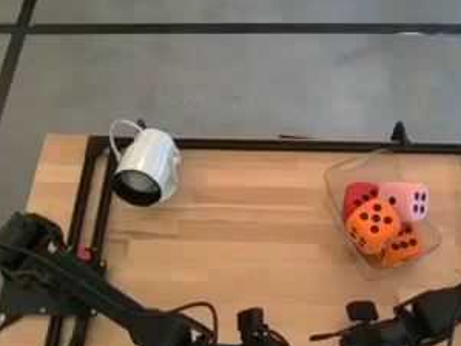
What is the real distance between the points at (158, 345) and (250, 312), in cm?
17.8
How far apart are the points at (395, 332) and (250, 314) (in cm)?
24.0
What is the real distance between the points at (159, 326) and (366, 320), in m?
0.42
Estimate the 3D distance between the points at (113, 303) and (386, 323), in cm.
43.4
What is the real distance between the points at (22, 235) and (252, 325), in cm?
37.1
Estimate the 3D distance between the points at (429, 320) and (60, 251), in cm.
56.2
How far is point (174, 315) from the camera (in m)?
0.73
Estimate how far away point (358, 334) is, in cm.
81.9
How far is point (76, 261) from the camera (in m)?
0.67
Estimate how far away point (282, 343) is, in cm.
86.0
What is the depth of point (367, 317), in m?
0.95
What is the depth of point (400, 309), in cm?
82.8
